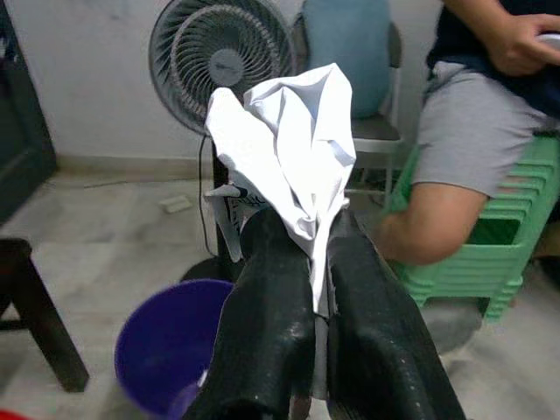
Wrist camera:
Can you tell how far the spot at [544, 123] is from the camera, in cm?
71.3 centimeters
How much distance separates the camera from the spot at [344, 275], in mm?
64 millimeters
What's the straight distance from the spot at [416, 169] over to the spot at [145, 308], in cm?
59.9 centimeters
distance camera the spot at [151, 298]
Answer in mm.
678 millimeters
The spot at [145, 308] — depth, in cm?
67.4 centimeters
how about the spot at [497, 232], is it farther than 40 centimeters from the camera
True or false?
true
